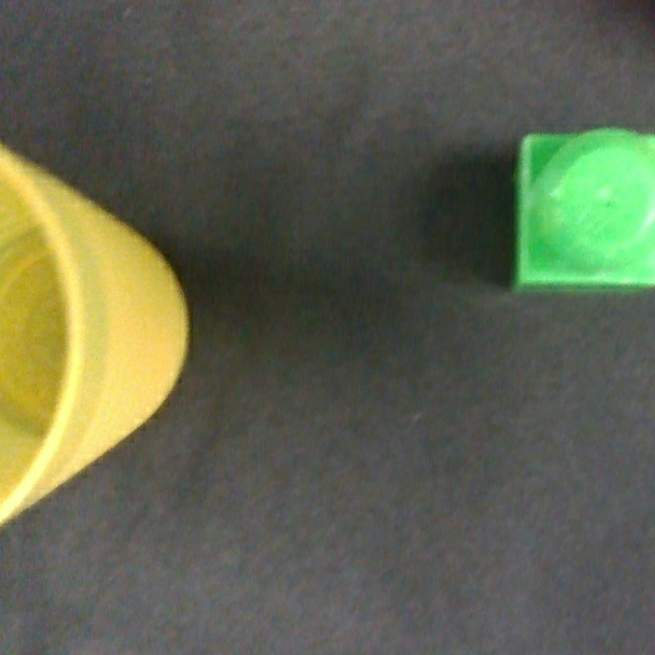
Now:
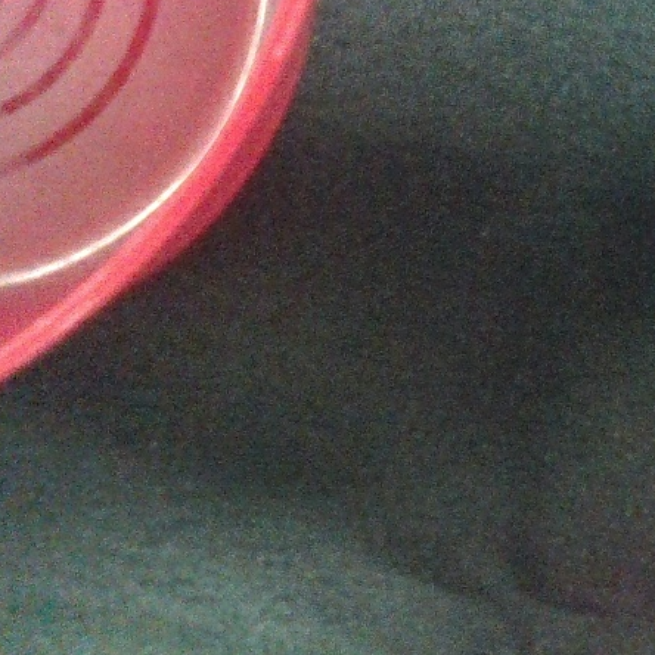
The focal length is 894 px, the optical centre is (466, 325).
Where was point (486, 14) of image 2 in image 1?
out of view
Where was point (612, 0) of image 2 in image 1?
out of view
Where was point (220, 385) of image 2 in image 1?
out of view
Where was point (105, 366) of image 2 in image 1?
out of view
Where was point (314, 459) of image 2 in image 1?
out of view
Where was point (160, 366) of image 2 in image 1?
out of view
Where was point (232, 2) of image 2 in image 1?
out of view
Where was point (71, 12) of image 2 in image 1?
out of view
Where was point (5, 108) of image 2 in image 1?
out of view
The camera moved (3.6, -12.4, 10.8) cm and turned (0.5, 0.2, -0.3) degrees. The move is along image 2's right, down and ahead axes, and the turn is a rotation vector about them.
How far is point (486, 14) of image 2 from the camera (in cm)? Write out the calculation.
In image 1: out of view, so can't triangulate
Estimated depth ≈ 11.7 cm
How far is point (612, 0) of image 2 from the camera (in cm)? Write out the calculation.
In image 1: out of view, so can't triangulate
Estimated depth ≈ 11.6 cm
